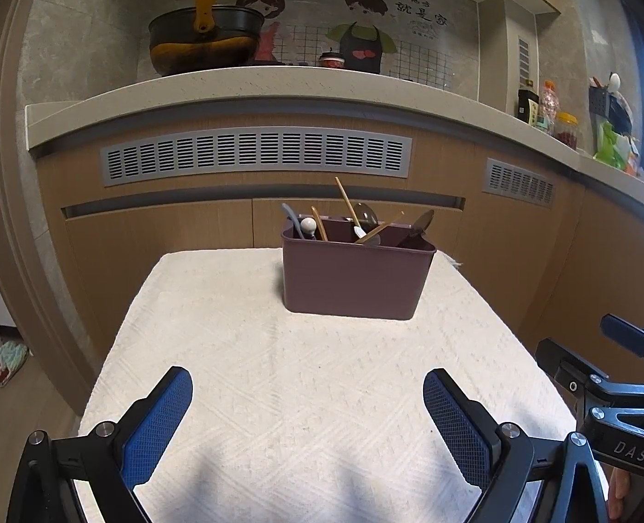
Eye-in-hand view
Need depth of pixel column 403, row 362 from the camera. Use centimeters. 30 centimeters
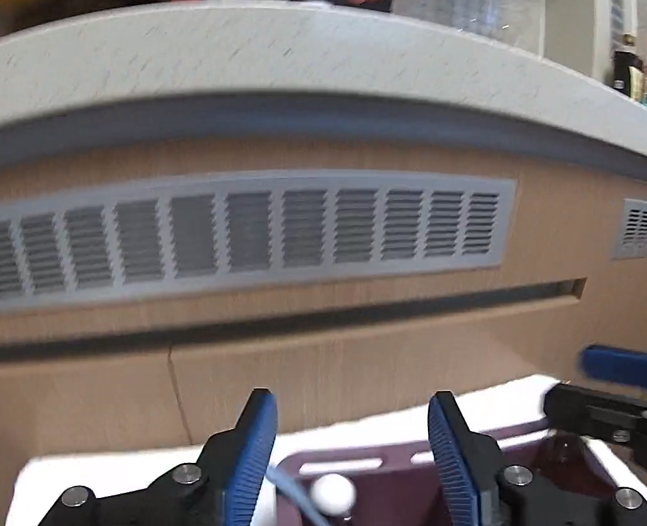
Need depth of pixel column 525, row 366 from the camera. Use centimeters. 40 centimeters
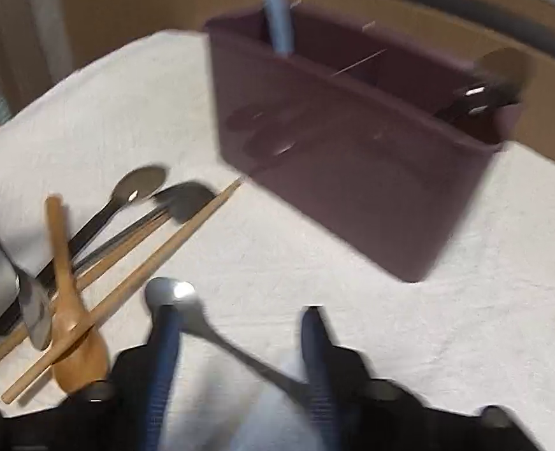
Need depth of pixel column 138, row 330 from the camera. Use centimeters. 19 centimeters
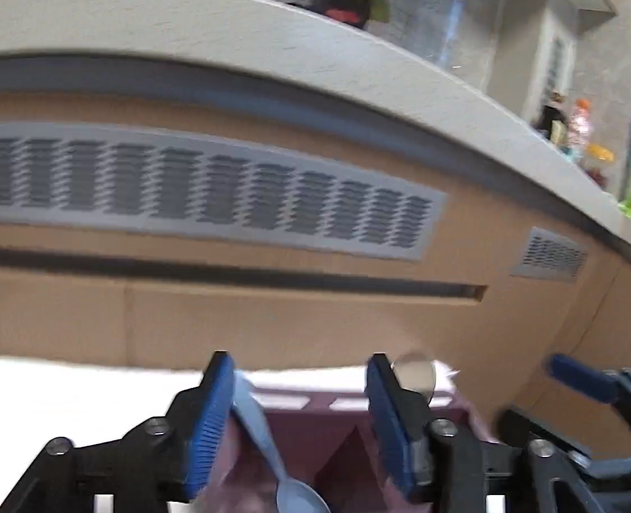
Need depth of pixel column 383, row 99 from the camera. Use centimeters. 24 centimeters
